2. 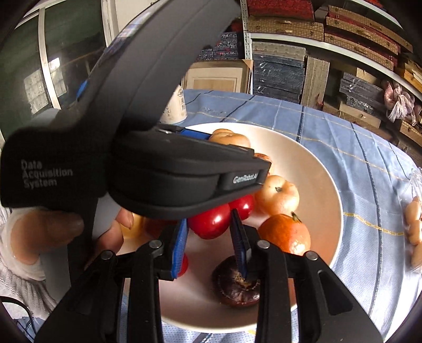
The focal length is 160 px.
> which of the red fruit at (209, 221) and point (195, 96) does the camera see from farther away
Point (195, 96).
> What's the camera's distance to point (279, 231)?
Roughly 0.098 m from the viewpoint.
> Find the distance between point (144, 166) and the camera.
The camera is 0.041 m from point (144, 166).
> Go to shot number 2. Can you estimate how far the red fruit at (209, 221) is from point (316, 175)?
Straight line: 0.139 m.
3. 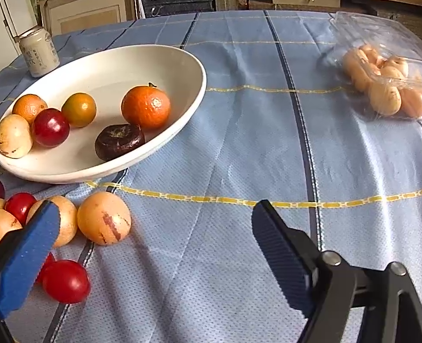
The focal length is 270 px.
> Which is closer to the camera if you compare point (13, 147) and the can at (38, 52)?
The nearer one is point (13, 147).
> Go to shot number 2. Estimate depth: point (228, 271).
0.097 m from the camera.
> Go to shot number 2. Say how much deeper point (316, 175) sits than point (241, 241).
About 0.077 m.
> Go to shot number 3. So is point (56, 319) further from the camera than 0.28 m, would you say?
no
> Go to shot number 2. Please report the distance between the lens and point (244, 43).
I'd estimate 0.894 m.
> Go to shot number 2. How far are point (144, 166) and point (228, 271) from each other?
Approximately 0.094 m.
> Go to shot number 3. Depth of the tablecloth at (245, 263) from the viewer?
It's 0.168 m away.
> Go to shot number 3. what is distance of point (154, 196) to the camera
That's 0.211 m.
